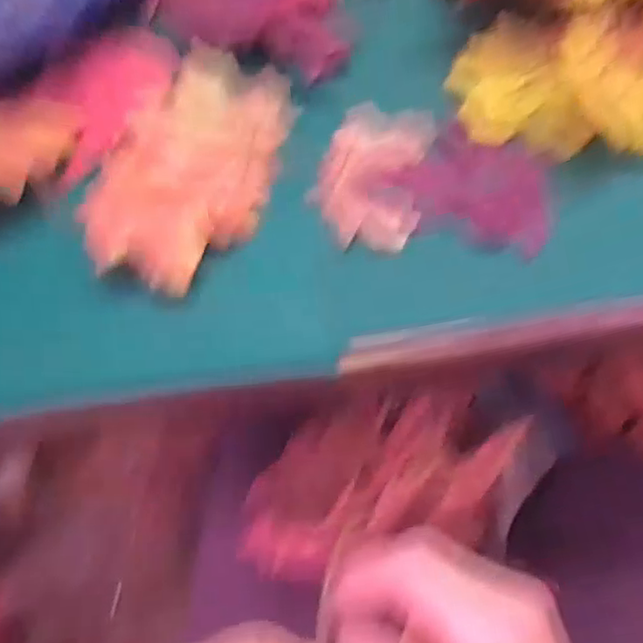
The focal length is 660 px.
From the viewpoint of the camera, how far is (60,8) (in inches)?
13.55

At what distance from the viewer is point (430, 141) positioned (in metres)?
0.351

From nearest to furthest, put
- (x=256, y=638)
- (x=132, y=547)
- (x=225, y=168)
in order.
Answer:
(x=256, y=638) < (x=225, y=168) < (x=132, y=547)

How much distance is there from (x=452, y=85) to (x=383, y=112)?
42mm

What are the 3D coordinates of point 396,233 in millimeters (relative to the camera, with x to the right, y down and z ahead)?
(37, -44, 326)

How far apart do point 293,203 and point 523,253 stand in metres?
0.118

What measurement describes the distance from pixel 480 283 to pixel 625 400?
22.06 inches

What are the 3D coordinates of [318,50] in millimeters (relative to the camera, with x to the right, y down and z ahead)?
(-2, -157, 379)

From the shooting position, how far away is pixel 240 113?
361 mm

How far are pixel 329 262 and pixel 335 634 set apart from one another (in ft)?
0.574

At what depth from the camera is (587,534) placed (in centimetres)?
57.5

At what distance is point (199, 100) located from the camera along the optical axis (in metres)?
0.359

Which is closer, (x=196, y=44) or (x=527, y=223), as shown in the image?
(x=527, y=223)

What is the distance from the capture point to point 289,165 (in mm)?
346

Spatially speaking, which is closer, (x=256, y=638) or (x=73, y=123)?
(x=256, y=638)

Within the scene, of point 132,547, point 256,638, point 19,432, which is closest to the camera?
point 256,638

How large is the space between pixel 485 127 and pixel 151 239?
0.185m

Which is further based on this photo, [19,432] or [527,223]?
[19,432]

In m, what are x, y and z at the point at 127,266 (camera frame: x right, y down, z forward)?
(-0.092, -0.026, 0.310)

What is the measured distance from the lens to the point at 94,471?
86.6cm

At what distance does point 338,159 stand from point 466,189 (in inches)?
2.70

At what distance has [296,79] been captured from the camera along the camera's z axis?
0.374 meters

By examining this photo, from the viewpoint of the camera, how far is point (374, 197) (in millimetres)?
332
